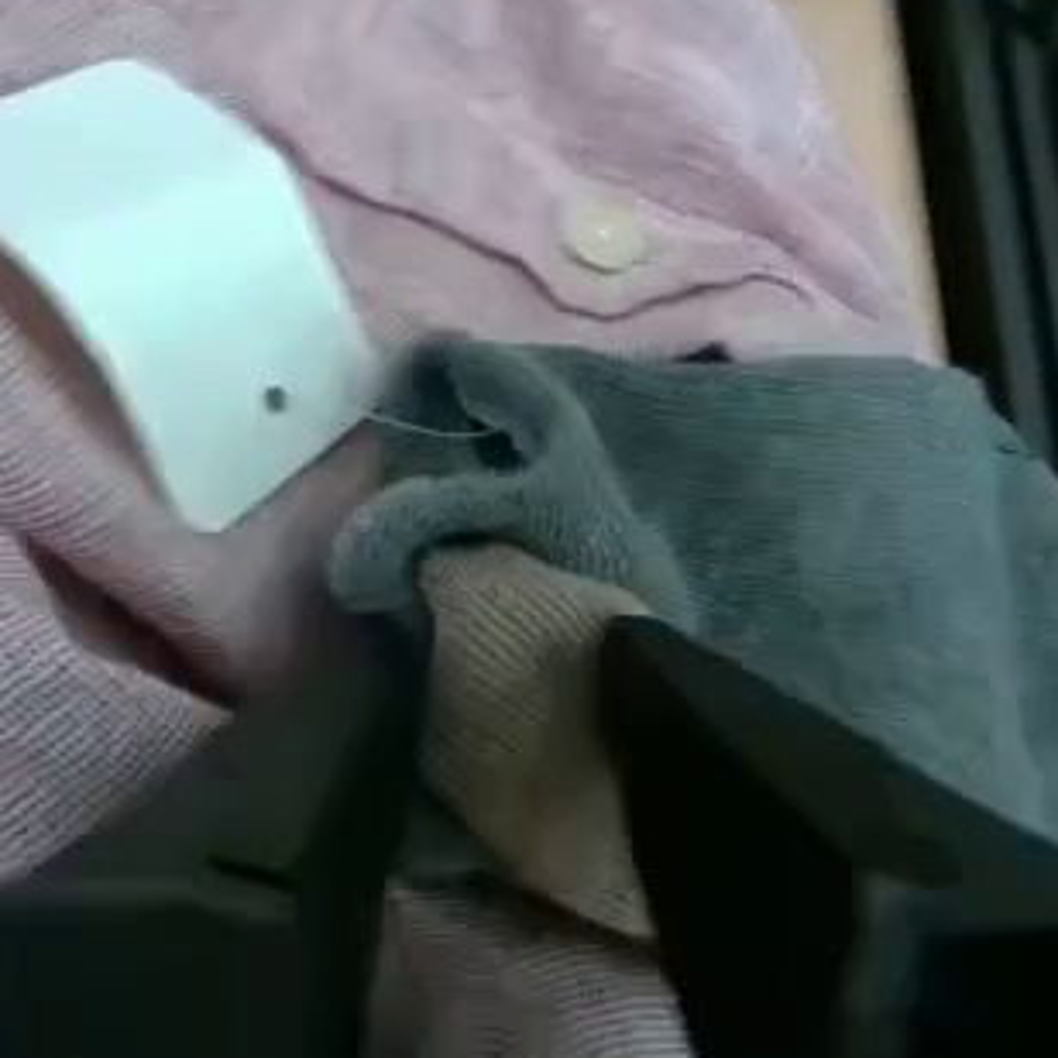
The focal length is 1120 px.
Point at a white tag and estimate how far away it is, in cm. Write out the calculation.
Position in the image: (159, 279)
Opposite edges: (32, 90), (324, 450)
Size in the image = √((324 − 32)² + (450 − 90)²) = 464 px
Real size ≈ 5.0 cm
Depth = focal length × real size / size in the image = 1120 × 5.0 / 464 = 12.1 cm
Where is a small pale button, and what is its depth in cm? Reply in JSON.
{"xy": [609, 238], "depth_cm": 15.6}
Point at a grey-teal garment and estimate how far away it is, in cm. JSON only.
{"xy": [808, 547], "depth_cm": 12.5}
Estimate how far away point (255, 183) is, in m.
0.124
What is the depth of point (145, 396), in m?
0.111
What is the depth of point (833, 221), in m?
0.169
